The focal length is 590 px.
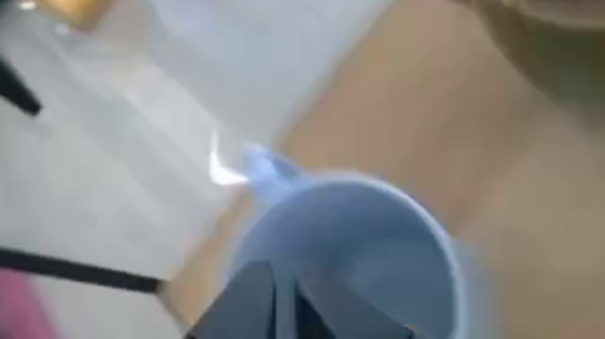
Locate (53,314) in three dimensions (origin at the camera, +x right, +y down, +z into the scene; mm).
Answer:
(-191, 111, 427)

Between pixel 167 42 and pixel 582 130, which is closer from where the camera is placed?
pixel 582 130

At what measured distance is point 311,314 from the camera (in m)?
0.089

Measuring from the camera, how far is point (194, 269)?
0.338 meters

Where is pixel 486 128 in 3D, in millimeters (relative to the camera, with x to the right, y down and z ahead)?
(84, -19, 282)

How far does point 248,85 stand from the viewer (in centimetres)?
41.0

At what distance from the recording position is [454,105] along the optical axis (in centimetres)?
29.6

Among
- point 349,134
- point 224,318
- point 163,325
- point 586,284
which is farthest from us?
point 163,325

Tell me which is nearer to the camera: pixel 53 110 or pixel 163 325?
pixel 163 325

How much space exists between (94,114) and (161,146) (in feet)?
0.281

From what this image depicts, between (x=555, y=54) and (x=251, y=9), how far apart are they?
0.919 ft

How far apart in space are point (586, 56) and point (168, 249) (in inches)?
11.57

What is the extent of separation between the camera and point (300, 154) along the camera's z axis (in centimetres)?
32.9

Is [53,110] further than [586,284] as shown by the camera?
Yes

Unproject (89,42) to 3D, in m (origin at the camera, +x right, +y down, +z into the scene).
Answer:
(-0.189, -0.113, 0.505)

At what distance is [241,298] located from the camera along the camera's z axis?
3.34 inches

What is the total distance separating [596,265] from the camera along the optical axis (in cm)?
23.8

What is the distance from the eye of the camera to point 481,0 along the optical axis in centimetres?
18.8

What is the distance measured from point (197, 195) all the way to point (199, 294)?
9.1cm

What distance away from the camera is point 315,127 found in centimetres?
33.0

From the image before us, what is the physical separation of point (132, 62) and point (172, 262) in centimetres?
17.7

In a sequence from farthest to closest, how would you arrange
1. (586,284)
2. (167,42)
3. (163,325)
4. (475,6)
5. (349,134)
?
1. (167,42)
2. (163,325)
3. (349,134)
4. (586,284)
5. (475,6)

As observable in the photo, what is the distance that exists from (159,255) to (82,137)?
140 mm
